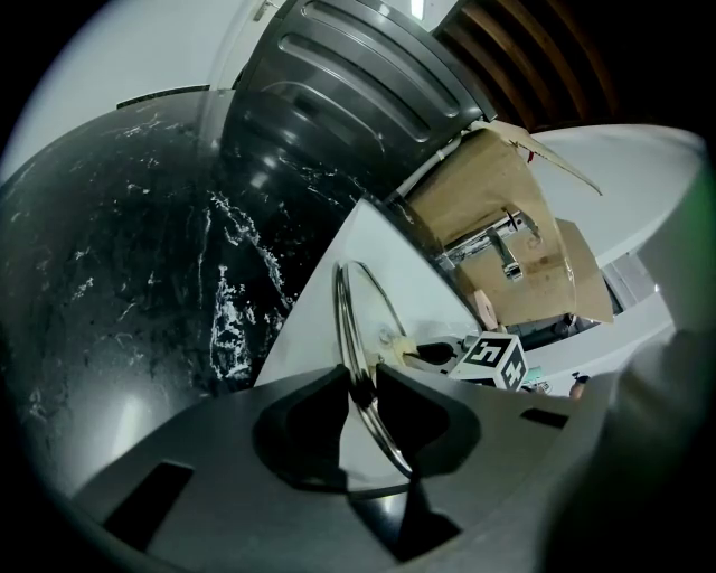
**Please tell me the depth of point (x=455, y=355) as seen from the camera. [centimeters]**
Close to 24 cm.

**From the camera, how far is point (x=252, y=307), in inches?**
The camera is 3 in from point (x=252, y=307).

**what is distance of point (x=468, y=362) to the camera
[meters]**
That's 0.19 m.

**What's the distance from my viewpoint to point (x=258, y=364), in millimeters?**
About 66 mm from the camera.

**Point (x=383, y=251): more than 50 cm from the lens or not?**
no

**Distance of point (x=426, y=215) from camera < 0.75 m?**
yes

